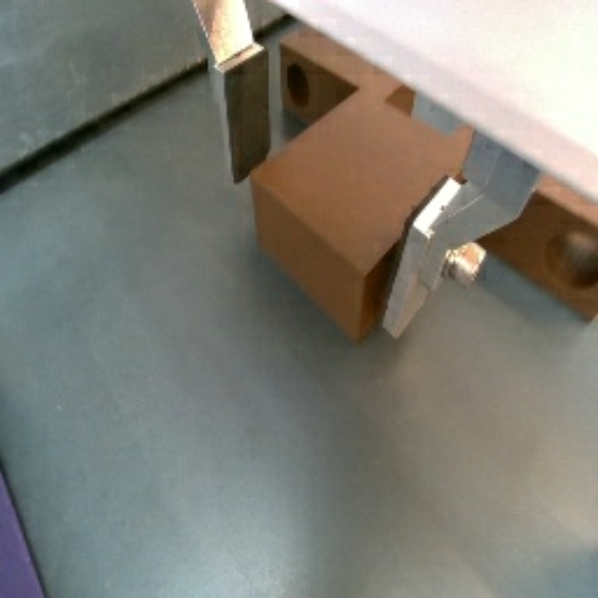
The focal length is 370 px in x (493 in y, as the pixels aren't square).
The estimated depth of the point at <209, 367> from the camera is 139 millimeters.
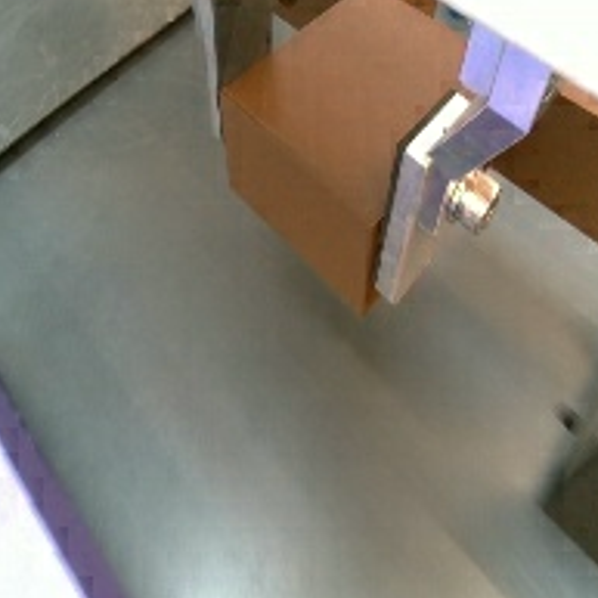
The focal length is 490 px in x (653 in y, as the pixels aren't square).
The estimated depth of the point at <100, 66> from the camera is 275 millimeters.
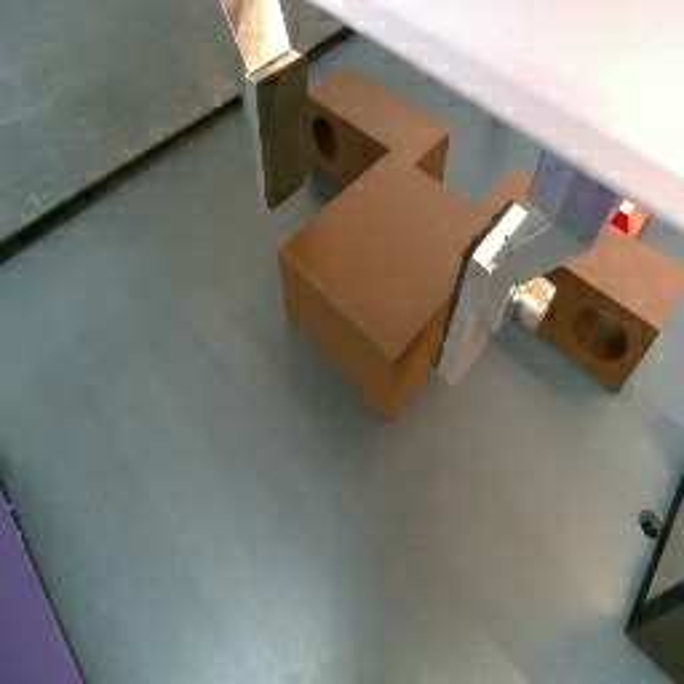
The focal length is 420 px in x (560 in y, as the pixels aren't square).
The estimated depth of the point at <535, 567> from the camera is 135 millimeters.
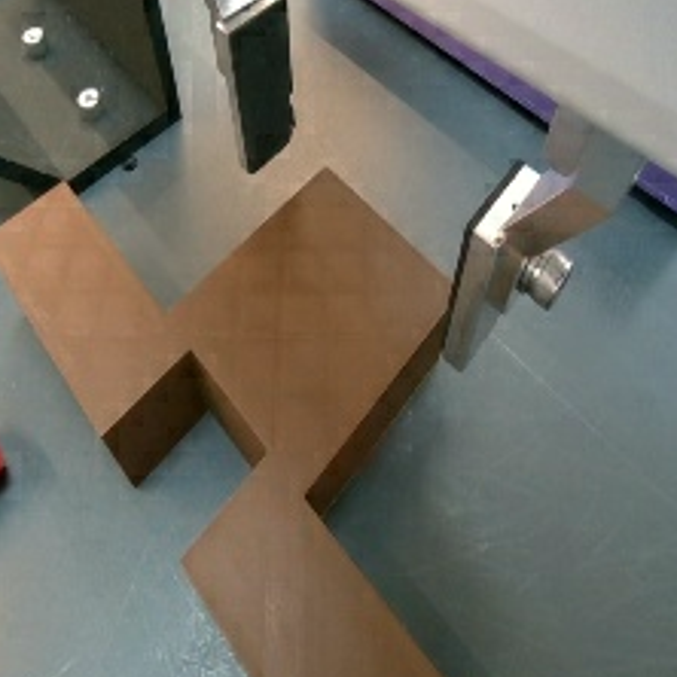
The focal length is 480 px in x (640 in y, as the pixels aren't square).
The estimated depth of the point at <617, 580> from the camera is 147 millimeters.
